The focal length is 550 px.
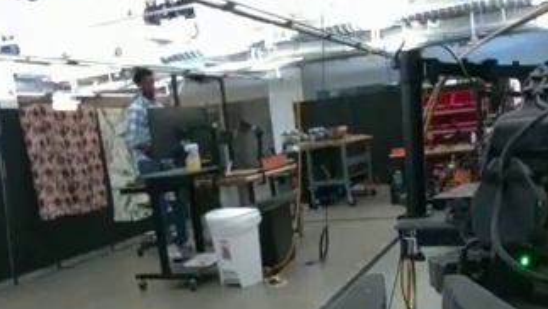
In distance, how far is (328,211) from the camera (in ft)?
21.350

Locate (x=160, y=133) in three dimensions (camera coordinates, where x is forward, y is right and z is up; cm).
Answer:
(466.9, -89.0, 16.0)

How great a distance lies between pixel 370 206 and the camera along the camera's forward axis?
254.78 inches

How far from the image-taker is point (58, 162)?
227.89 inches

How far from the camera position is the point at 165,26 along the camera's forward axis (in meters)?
6.032

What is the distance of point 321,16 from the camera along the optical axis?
5.894 metres

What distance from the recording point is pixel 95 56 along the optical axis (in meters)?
5.914

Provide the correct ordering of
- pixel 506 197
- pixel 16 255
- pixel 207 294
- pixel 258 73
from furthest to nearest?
pixel 258 73
pixel 16 255
pixel 207 294
pixel 506 197

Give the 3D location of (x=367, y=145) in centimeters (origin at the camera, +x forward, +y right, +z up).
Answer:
(625.9, 107.9, 10.6)

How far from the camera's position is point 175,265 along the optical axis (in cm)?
481.6

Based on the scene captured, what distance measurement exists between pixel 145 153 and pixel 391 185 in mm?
2893

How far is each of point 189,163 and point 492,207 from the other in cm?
440.6

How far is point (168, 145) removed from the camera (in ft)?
15.431

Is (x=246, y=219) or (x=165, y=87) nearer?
(x=246, y=219)

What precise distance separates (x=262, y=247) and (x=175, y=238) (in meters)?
0.863

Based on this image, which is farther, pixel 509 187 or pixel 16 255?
pixel 16 255

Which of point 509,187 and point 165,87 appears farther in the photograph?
point 165,87

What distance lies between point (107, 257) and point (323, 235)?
7.554 feet

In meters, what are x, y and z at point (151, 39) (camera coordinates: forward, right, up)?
(6.009, -1.210, 1.155)

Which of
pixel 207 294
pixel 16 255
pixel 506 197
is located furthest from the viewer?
pixel 16 255

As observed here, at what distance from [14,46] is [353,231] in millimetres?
3678

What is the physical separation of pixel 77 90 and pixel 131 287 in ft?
7.621

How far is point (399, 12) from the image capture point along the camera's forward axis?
556.6cm
